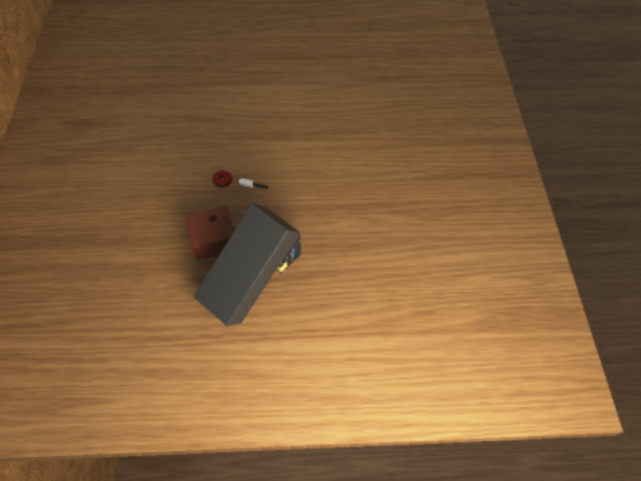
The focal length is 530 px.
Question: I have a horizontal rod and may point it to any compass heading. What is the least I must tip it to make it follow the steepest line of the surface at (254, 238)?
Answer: 34°

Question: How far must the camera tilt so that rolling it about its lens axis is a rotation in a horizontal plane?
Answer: 31°

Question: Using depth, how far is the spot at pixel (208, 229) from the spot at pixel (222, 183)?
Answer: 13.1 cm

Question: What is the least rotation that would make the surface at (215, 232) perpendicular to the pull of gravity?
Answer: 1°

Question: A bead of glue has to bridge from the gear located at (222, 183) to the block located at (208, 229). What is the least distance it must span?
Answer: 7.3 cm

